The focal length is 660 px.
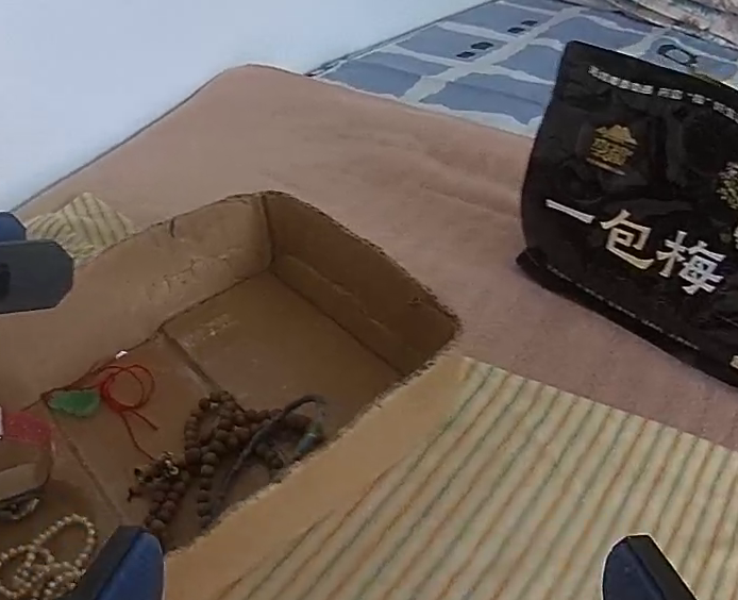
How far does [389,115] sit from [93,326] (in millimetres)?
352

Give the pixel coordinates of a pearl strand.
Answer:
[43, 565]

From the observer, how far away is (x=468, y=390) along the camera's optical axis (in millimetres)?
334

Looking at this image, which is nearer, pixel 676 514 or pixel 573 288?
pixel 676 514

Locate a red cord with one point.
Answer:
(129,385)

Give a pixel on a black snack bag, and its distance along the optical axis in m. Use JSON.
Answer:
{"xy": [723, 267], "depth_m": 0.321}

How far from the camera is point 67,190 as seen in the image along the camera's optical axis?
1.682 feet

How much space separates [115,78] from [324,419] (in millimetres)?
419

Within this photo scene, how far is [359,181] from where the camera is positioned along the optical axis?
19.96 inches

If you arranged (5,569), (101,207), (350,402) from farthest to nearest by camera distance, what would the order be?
(101,207)
(350,402)
(5,569)

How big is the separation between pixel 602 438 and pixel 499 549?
82 mm

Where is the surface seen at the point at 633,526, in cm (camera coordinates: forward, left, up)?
(26.7, -12.0, -10.1)

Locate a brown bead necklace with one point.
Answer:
(213, 459)

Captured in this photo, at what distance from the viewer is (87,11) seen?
501mm

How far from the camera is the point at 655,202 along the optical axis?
339 millimetres

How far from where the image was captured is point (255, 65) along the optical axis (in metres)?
0.660

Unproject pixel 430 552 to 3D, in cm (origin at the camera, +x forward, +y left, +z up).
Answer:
(26.3, -2.6, -10.7)

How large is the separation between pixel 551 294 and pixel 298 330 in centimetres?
15.7

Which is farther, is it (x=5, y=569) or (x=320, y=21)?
(x=320, y=21)

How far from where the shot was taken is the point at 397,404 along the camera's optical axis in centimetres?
25.8

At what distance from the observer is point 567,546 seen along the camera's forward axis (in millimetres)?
262

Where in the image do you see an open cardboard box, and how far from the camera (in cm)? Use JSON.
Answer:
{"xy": [372, 363], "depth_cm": 34.5}
